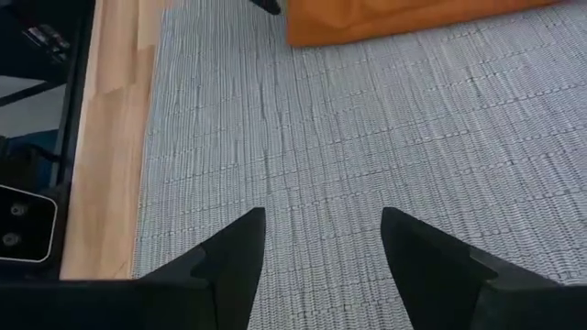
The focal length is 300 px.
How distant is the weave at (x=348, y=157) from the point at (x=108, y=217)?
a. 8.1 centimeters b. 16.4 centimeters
b.
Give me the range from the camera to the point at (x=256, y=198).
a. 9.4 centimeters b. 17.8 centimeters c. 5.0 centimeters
b.
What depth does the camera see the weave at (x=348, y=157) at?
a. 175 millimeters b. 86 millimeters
a.
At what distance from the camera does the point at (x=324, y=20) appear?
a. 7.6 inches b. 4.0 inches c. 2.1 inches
a.
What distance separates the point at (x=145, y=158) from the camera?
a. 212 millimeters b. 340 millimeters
a.
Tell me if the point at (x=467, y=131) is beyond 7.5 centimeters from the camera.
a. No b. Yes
b.
